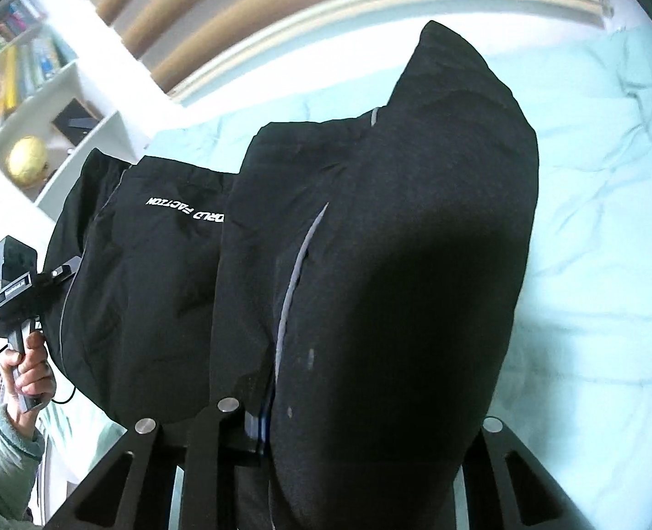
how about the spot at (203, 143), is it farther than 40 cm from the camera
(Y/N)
Y

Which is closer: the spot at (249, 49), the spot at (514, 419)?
The spot at (514, 419)

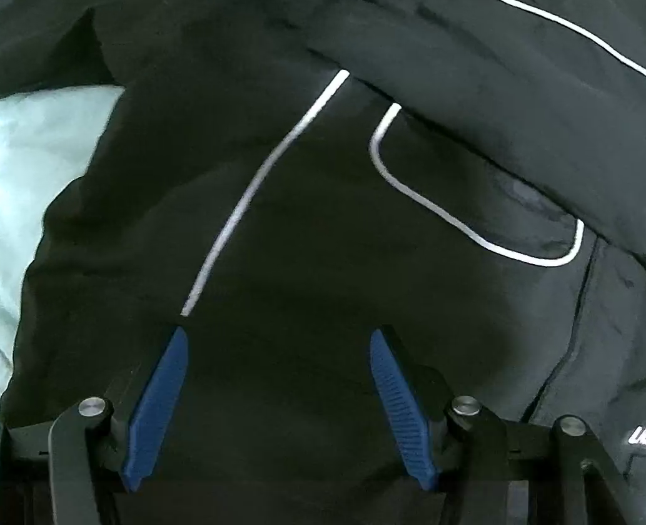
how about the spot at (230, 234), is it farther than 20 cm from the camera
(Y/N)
N

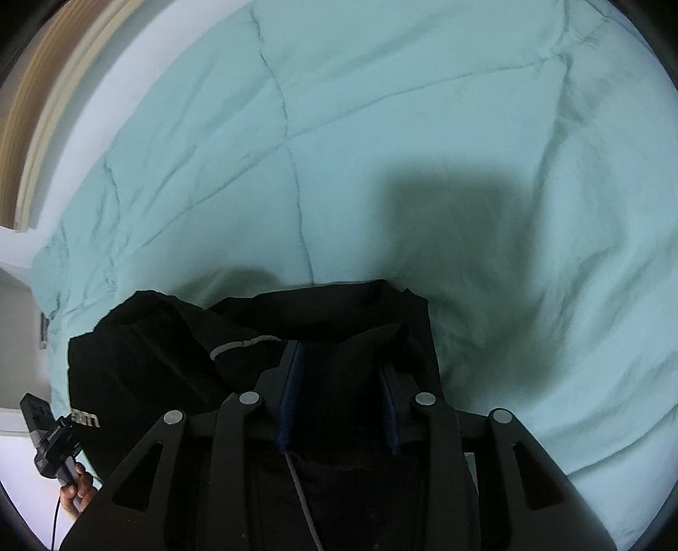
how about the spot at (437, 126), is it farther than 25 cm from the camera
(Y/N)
N

